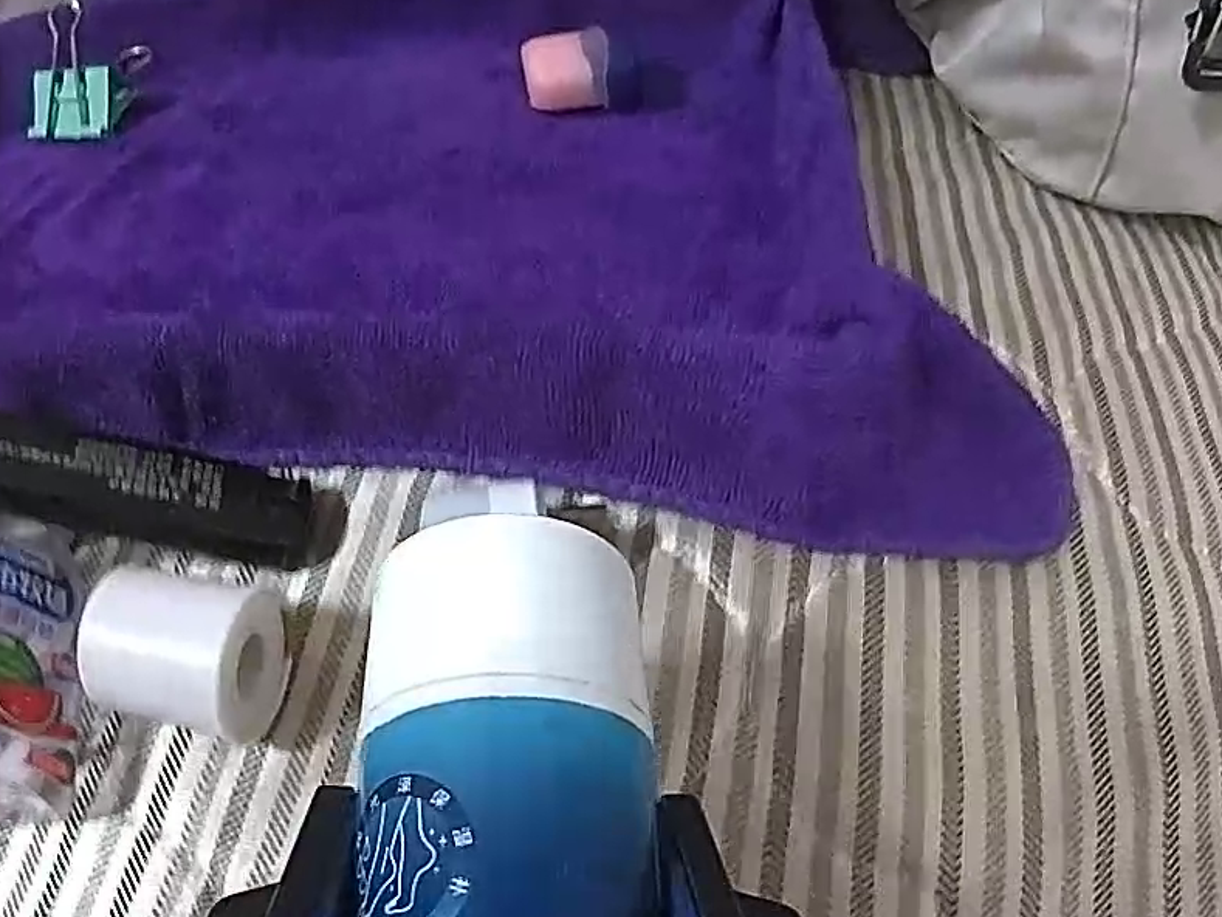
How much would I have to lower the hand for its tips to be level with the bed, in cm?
I'd estimate 2.9 cm.

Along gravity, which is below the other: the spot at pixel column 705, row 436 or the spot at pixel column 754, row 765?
It's the spot at pixel column 754, row 765.

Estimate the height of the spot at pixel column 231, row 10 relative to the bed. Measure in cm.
It's 2.8 cm up.

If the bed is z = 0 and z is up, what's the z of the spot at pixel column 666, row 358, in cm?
Its height is 3.6 cm.

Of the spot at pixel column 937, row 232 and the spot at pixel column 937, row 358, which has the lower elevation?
It's the spot at pixel column 937, row 232.

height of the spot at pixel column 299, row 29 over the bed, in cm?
It's 1.8 cm up.

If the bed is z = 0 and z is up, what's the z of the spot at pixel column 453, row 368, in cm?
Its height is 3.1 cm.

